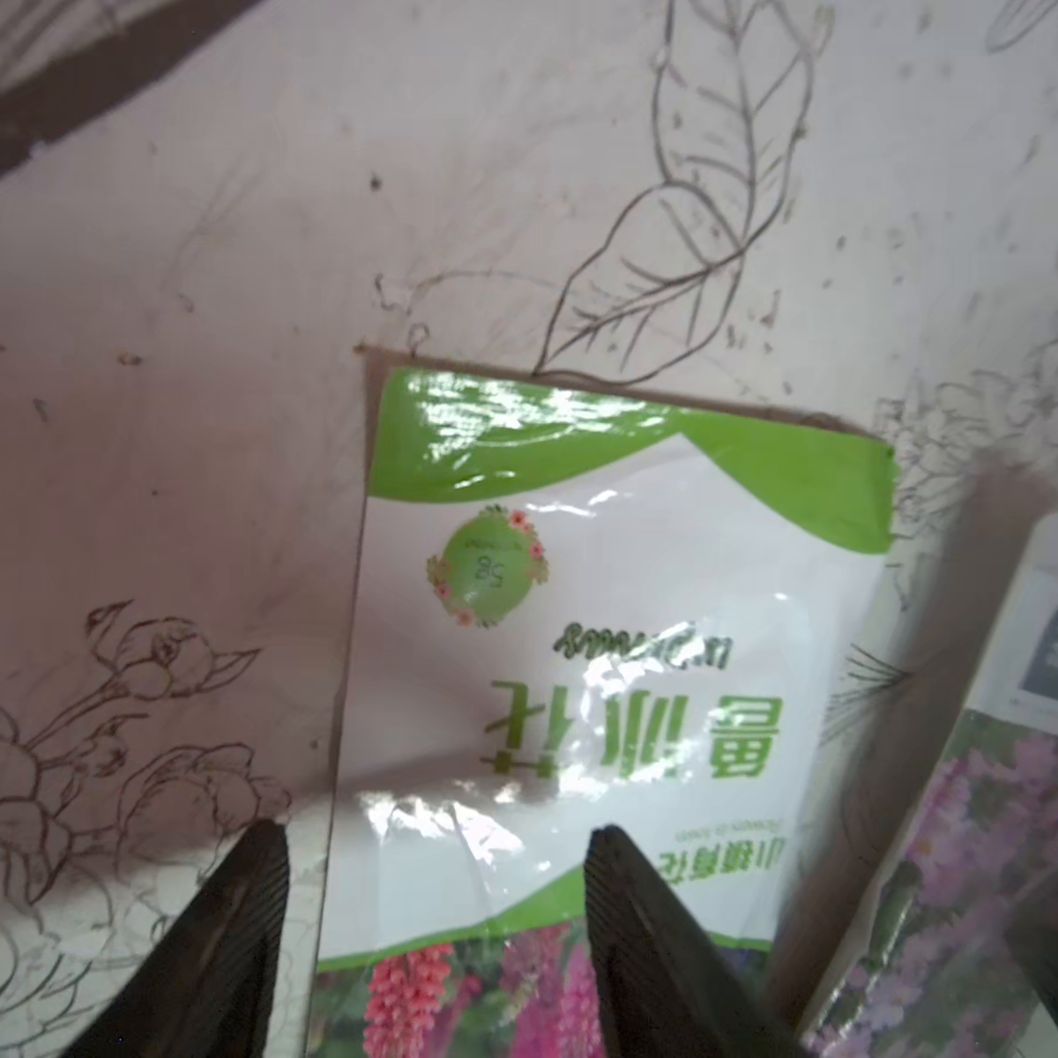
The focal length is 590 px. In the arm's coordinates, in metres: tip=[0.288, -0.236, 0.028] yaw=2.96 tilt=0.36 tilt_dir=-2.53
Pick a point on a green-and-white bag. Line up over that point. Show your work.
Green-and-white bag: at (613, 641)
Going straight down, the gripper lands at: (422, 795)
Offset right in the image: about 0.036 m
Offset up in the image: about 0.026 m
Image right, in the arm's axes = (cos(yaw), sin(yaw)) = (cos(2.96), sin(2.96)) = (-0.984, 0.181)
Image up, in the arm's axes = (-sin(yaw), cos(yaw)) = (-0.181, -0.984)
Move = offset right * image right + offset up * image up = 0.036 * (-0.984, 0.181) + 0.026 * (-0.181, -0.984) = (-0.040, -0.019) m
Target = tip + move = (0.288, -0.236) + (-0.040, -0.019) = (0.248, -0.255) m
Distance to move = sqrt((-0.040)^2 + (-0.019)^2) = 0.044 m
Lined up to begin with (within 0.02 m)? 0.044 >= 0.02, so no
